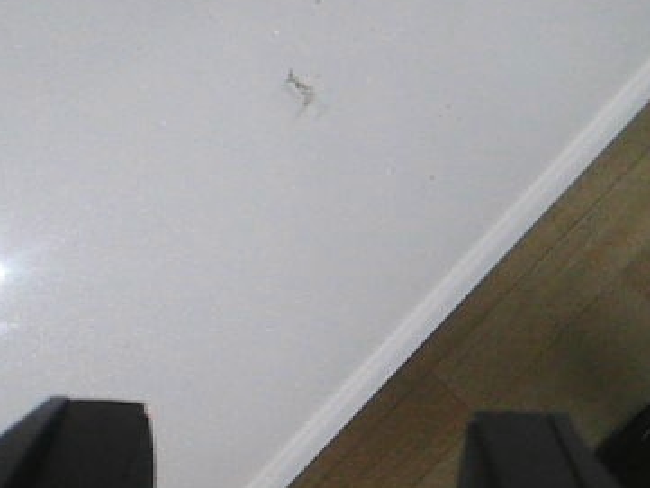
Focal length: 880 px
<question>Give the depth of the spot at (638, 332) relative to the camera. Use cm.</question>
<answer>105.9 centimetres.</answer>
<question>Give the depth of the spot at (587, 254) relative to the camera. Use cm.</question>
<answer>109.9 centimetres.</answer>
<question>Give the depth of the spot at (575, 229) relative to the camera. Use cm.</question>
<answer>111.3 centimetres.</answer>
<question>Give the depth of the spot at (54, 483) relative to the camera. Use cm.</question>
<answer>9.6 centimetres.</answer>
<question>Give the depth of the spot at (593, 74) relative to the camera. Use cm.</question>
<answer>33.3 centimetres.</answer>
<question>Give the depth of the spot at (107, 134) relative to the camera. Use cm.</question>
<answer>35.1 centimetres.</answer>
